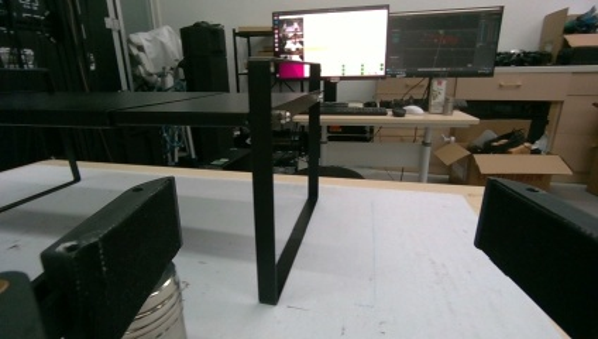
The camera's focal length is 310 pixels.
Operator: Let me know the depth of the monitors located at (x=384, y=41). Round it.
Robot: 1.5 m.
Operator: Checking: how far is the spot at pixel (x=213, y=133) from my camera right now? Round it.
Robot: Roughly 2.5 m from the viewpoint.
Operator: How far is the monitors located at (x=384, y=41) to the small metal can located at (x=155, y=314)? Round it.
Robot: Just about 1.7 m.
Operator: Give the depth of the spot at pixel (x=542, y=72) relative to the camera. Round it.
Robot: Approximately 2.1 m.
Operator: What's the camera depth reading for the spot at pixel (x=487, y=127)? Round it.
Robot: 2.3 m.
